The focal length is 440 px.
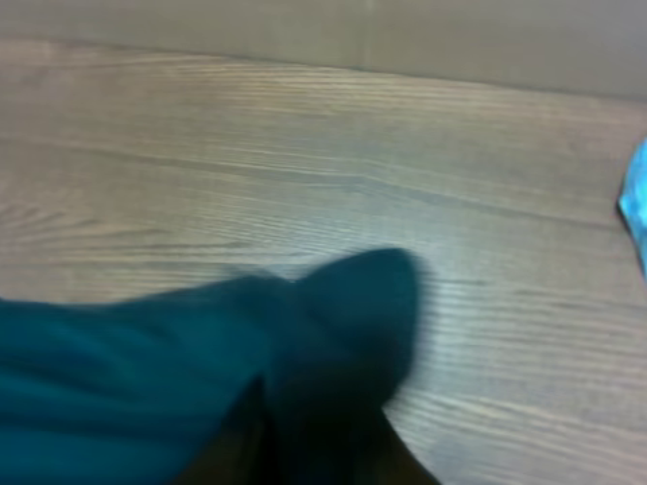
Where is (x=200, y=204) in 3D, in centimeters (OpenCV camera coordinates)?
(-14.6, -4.6, 51.2)

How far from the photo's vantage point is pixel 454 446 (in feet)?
1.38

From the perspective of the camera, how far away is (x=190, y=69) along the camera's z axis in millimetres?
574

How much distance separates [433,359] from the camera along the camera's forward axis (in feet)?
1.47

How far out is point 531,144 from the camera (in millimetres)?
519

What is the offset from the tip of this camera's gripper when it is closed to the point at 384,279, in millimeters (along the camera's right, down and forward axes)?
(70, 5, 380)

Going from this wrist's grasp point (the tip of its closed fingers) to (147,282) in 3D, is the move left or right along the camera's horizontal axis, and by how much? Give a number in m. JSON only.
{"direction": "left", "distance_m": 0.194}

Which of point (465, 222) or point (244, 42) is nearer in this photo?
point (465, 222)

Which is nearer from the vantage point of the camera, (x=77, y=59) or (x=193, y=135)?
(x=193, y=135)

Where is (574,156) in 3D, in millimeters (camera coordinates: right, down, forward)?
(288, -98, 512)

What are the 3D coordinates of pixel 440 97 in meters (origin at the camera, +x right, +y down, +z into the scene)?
(0.143, -0.179, 0.545)

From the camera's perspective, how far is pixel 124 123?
1.811 ft

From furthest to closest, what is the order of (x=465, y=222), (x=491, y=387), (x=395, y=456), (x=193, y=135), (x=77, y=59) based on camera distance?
(x=77, y=59), (x=193, y=135), (x=465, y=222), (x=491, y=387), (x=395, y=456)

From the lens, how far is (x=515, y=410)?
42.9 centimetres

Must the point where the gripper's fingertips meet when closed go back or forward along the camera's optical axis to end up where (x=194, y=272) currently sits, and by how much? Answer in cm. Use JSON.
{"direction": "forward", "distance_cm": 39.0}

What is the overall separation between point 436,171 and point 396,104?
102 millimetres

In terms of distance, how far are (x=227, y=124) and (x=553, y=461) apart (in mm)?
504

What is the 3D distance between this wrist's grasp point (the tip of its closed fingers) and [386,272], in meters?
0.39

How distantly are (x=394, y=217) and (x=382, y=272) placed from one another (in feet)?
0.22

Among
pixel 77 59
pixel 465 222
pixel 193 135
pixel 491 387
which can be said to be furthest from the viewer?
pixel 77 59

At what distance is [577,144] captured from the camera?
1.696 ft

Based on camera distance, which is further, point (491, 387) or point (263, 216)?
point (263, 216)

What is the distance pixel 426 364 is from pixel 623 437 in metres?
0.19

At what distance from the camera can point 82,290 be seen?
1.584ft

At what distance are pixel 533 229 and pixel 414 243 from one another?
129mm

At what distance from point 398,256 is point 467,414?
0.559ft

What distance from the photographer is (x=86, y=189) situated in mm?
523
